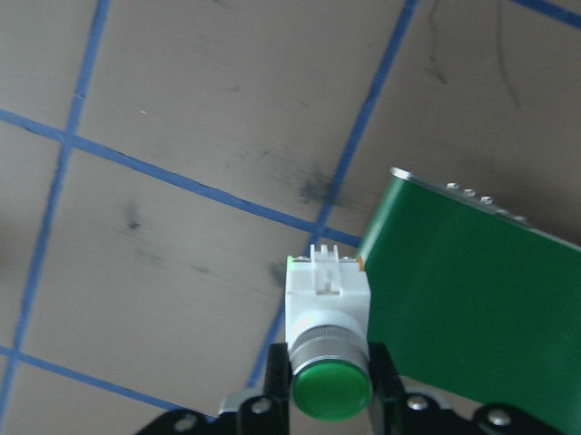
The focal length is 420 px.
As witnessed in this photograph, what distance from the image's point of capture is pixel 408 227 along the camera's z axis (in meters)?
0.317

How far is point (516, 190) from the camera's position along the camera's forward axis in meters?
0.380

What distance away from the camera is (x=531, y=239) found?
0.318m

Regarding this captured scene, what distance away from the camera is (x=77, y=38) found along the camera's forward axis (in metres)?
0.356

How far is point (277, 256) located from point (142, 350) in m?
0.172

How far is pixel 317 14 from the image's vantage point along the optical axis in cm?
34.7

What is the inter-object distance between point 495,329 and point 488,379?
0.148 feet

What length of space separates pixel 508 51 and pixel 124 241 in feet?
1.253

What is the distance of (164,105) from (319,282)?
0.275 meters

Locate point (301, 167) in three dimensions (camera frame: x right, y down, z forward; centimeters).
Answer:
(0.6, -4.3, 37.9)

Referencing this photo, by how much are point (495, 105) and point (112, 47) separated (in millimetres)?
333

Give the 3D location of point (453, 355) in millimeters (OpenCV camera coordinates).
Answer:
(128, 115, 341)

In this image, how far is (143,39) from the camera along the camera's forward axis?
13.98 inches

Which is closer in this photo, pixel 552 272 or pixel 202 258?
pixel 552 272

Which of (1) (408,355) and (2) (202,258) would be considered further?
(2) (202,258)

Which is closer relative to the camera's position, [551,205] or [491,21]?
[491,21]

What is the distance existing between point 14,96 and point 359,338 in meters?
0.381

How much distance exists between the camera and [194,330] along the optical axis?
1.382ft

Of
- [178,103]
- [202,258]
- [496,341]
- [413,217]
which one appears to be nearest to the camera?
[413,217]

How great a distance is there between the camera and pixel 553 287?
327 millimetres

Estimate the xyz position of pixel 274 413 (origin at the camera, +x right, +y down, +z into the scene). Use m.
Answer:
(-0.006, 0.052, 0.110)

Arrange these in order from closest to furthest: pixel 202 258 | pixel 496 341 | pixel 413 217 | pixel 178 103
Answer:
1. pixel 413 217
2. pixel 496 341
3. pixel 178 103
4. pixel 202 258

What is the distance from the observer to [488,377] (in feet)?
1.133
